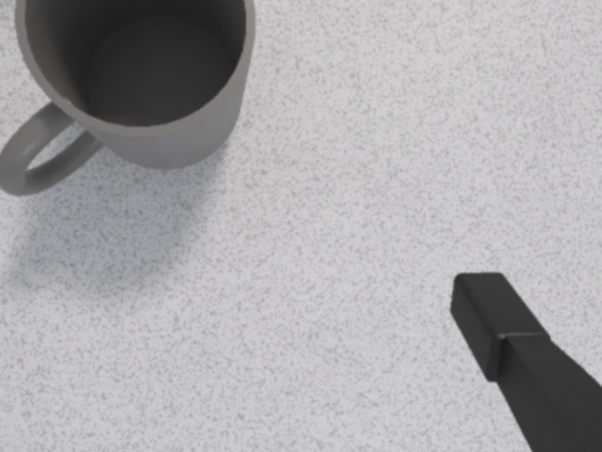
[INFO] depth to the mug at (x=129, y=63): 28.9 centimetres.
[INFO] distance the mug at (x=129, y=63) to the spot at pixel (x=426, y=236): 16.2 centimetres.
[INFO] real distance the spot at pixel (x=229, y=203) to the spot at pixel (x=47, y=395): 12.0 centimetres.
[INFO] the spot at pixel (x=507, y=158) depth estimate: 31.7 centimetres.
